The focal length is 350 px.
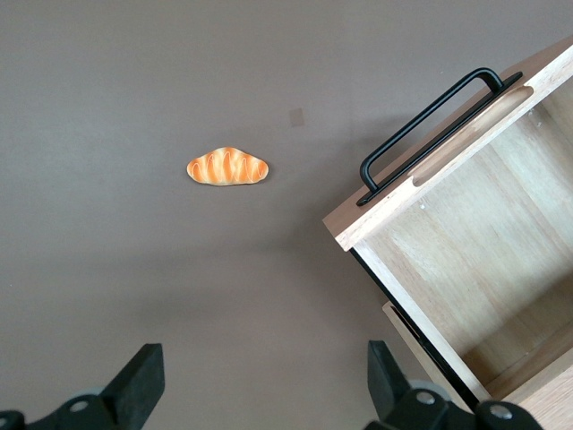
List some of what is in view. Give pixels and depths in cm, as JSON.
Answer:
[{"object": "roll", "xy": [227, 167], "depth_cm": 56.9}]

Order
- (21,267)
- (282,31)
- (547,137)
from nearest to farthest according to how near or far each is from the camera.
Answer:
(547,137) → (282,31) → (21,267)

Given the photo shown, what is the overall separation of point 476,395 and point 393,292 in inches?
5.33

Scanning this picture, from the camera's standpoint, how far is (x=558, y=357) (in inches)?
12.65

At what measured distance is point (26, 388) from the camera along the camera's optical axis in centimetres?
64.9

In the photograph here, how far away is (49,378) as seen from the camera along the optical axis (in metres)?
0.647

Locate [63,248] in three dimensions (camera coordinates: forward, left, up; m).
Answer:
(0.618, 0.405, -0.051)

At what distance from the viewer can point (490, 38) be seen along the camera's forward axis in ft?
1.900

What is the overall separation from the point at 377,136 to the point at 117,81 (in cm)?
45.2

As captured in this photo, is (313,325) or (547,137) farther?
(313,325)

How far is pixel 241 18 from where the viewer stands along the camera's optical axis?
57.4cm

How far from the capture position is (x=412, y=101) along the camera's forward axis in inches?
23.26

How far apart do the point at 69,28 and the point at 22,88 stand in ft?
0.424

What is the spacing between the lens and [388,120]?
594 mm

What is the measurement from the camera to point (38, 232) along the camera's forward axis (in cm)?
61.5

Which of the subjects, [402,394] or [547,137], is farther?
[547,137]

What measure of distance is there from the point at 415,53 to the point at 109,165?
1.830 ft

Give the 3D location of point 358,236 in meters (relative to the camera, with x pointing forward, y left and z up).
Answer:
(0.309, -0.062, -0.014)
